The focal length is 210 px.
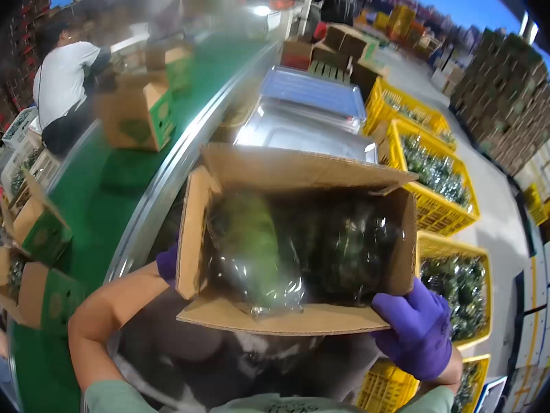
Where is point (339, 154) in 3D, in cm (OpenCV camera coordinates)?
(15.5, -12.6, 48.3)

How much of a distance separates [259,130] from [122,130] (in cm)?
36.3

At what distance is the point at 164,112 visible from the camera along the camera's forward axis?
1.441 ft

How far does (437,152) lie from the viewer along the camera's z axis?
932 millimetres

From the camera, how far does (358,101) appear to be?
1.992ft

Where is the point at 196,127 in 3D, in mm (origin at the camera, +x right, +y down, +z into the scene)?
(-221, -222, 537)

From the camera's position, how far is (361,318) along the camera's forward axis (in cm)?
15.6

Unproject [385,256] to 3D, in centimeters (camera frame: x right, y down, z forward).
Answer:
(10.7, 4.8, 18.1)

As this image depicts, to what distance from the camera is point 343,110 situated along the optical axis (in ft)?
1.86

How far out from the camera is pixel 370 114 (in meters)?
1.10

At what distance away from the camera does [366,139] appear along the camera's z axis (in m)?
0.54

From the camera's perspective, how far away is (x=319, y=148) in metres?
0.48

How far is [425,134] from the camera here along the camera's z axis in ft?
2.90

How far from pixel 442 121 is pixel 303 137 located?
1.45m
